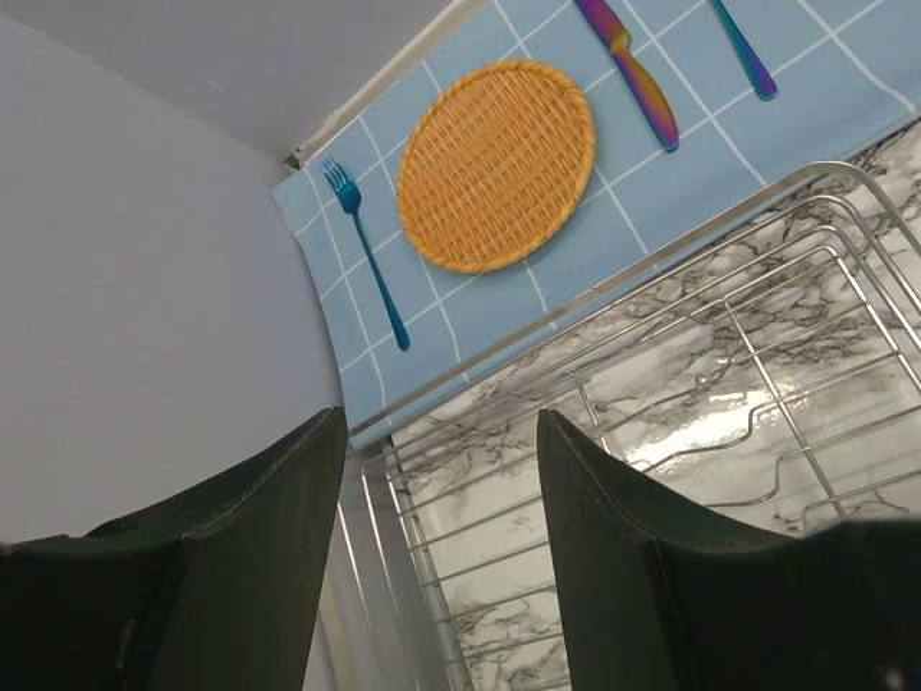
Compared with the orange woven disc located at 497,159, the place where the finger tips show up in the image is lower.
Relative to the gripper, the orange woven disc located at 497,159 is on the right.
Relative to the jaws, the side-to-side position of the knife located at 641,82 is 14cm to the right.
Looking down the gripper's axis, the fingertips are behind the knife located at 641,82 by 34cm.
